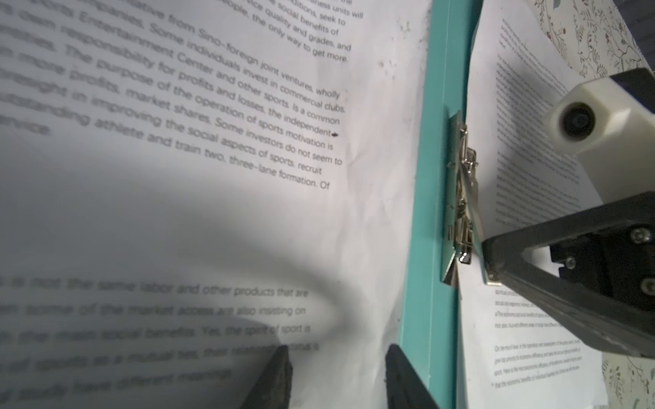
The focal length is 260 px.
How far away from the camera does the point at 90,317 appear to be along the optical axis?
0.073m

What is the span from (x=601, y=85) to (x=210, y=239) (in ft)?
0.695

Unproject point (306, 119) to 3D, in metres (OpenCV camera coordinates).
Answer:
(-0.009, -0.034, 0.111)

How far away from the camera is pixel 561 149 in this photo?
160 millimetres

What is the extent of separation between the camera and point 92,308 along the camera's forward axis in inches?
2.90

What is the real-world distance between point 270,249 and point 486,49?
0.194m

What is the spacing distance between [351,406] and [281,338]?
0.045 meters

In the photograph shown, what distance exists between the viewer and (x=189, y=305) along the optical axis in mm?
84

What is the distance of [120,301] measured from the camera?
0.076m

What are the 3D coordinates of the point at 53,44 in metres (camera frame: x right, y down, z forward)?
(-0.076, -0.042, 0.076)

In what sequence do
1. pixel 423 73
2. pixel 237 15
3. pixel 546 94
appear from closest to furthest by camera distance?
pixel 237 15
pixel 423 73
pixel 546 94

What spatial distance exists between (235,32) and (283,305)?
0.324 ft

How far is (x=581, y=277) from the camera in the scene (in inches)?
5.14

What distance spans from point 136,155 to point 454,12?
0.637 ft

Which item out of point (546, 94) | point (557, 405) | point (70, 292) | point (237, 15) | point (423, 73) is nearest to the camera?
point (70, 292)

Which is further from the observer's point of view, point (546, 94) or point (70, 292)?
point (546, 94)

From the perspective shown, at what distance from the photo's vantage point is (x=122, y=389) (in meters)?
0.074

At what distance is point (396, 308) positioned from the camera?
122 mm

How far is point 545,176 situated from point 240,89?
236 millimetres

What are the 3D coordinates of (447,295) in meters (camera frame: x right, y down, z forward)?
(0.066, 0.047, 0.138)

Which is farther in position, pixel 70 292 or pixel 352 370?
pixel 352 370

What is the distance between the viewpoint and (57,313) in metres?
0.070
